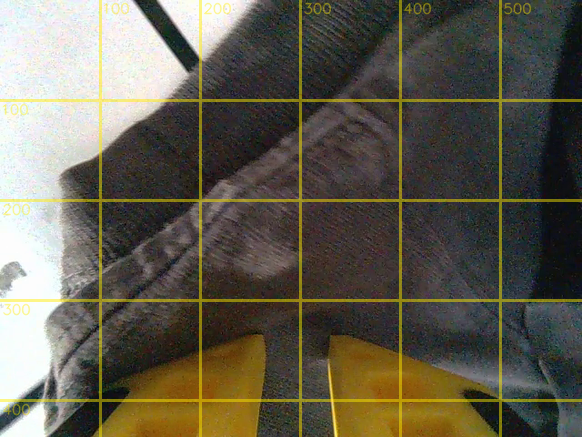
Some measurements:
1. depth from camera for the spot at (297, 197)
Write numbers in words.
Three inches.
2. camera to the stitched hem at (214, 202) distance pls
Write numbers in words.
Three inches.
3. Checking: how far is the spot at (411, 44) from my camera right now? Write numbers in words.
Four inches.
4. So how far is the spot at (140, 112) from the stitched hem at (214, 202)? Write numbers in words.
One inch.
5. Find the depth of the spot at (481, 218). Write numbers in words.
Four inches.
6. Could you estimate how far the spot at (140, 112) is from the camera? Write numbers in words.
Three inches.
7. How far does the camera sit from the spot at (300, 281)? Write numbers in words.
Four inches.
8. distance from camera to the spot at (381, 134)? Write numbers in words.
Four inches.
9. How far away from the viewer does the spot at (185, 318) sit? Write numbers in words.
Three inches.
